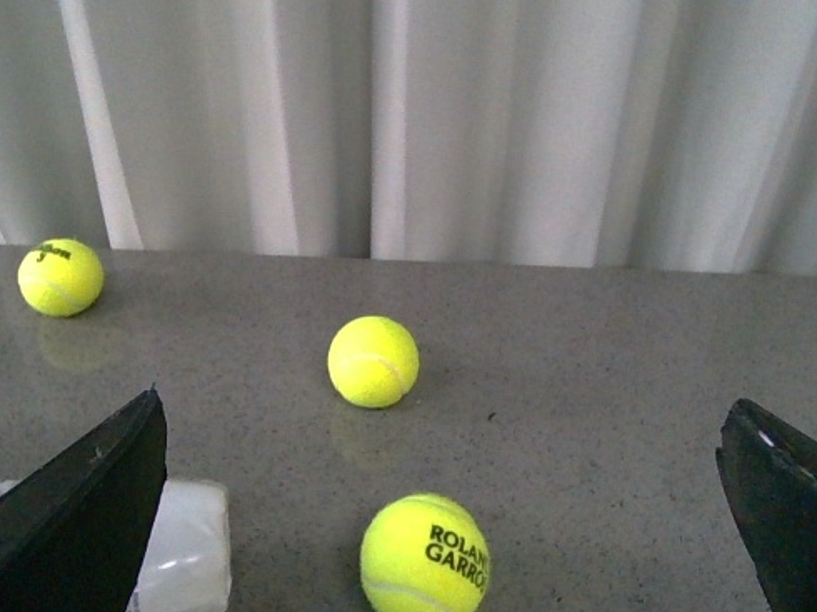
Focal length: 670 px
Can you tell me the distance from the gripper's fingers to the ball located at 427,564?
~25.8 cm
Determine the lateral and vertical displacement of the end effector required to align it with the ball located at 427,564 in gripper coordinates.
right: 1.6 cm; down: 22.1 cm
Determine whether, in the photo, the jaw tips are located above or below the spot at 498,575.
above
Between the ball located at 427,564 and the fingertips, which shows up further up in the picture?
the fingertips
